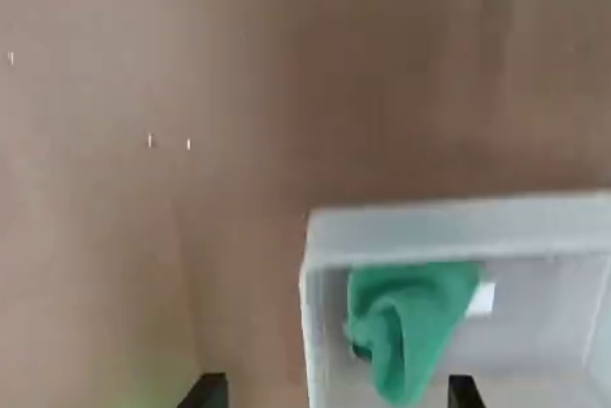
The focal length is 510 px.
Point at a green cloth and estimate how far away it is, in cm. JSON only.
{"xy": [407, 311], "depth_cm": 43.4}
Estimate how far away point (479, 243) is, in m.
0.396
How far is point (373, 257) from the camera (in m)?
0.378
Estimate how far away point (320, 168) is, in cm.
41.8
